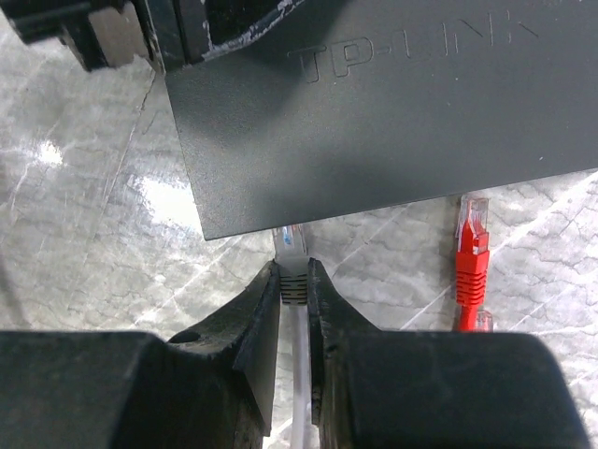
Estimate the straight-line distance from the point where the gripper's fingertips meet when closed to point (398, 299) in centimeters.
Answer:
4.8

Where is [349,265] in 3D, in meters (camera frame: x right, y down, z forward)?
(0.018, 0.018, 0.154)

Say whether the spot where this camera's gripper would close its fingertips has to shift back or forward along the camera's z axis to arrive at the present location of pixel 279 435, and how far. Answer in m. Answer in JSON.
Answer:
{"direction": "forward", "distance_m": 0.022}

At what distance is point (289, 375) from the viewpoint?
164 mm

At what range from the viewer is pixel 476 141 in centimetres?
11.7

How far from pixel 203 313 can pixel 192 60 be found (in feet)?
0.386

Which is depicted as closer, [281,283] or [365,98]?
[365,98]

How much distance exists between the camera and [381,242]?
0.500 feet

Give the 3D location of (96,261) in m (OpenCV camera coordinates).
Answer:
(-0.089, 0.016, 0.154)

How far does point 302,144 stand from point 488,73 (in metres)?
0.062

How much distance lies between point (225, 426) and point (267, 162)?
0.260 feet

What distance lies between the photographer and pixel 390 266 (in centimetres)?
15.4

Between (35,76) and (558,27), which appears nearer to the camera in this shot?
(558,27)

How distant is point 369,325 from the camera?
0.274 feet

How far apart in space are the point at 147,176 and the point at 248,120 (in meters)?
0.056

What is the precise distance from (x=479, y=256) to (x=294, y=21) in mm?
110

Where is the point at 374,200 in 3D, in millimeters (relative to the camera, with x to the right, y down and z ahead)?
(22, -7, 121)

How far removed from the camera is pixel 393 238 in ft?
0.499

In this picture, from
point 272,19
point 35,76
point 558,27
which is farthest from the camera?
point 35,76

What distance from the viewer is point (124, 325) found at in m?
0.160

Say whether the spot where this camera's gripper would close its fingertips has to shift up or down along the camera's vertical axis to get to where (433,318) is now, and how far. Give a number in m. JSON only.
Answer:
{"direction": "down", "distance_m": 0.023}

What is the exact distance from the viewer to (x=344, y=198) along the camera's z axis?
122 mm

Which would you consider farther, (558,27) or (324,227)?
(324,227)

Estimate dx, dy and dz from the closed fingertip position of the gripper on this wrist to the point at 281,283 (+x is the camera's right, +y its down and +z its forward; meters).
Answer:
(-0.004, 0.006, -0.003)

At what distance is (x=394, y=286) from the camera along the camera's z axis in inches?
6.15

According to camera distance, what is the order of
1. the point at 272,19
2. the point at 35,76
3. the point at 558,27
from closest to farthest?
the point at 272,19, the point at 558,27, the point at 35,76
